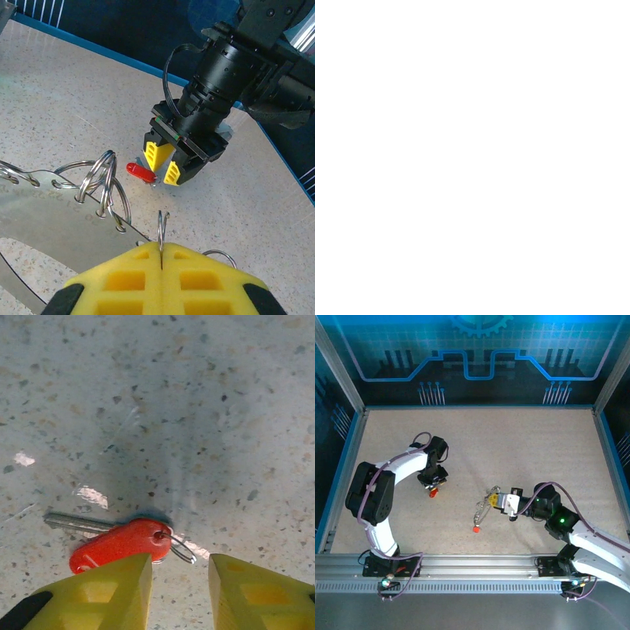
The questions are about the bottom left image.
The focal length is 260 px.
Q: How far does the arm still need to advance before the fingertips are even with the red-headed key at <120, 544>? Tell me briefly.
A: Roughly 1.3 cm.
Q: sideways move needed to align with the red-headed key at <120, 544>? Tell me briefly.
A: Estimate: 2.5 cm left.
